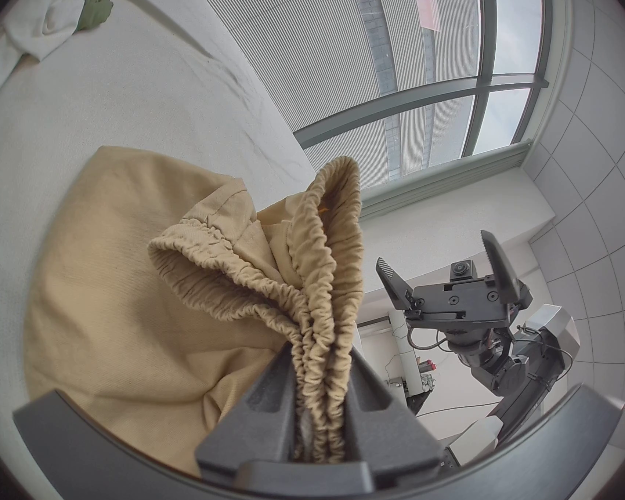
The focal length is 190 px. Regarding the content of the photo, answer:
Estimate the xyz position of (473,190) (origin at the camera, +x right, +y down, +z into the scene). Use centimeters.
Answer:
(180.6, -64.7, 166.7)

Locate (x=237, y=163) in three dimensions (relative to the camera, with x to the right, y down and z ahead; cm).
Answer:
(-15.0, -17.0, 33.8)

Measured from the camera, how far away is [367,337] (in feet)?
7.48

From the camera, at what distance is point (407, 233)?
182.6 centimetres

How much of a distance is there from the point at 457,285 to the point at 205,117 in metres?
0.45

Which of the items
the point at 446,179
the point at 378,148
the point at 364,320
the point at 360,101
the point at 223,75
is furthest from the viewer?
the point at 364,320

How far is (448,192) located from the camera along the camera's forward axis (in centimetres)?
176.5

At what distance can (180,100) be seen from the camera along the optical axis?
20.7 centimetres

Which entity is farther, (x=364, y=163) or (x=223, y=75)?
(x=364, y=163)

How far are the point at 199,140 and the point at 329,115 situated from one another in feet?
4.04

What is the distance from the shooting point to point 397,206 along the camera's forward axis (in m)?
1.85

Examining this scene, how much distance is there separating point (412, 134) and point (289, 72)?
106.7 cm

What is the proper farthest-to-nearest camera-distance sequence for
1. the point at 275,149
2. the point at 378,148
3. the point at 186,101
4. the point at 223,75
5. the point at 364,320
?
the point at 364,320 > the point at 378,148 > the point at 275,149 > the point at 223,75 > the point at 186,101

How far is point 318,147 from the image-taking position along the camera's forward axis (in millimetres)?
1282

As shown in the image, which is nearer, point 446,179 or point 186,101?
point 186,101

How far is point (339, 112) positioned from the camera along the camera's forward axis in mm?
1135

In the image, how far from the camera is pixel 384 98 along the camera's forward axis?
3.430ft

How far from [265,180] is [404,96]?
4.244 feet

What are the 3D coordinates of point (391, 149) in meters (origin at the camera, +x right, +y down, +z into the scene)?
(0.663, -0.839, 1.390)

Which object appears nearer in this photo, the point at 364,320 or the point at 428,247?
the point at 428,247

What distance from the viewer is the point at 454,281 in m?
0.19

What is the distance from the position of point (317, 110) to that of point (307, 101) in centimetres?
9.9

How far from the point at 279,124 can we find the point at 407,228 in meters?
1.60
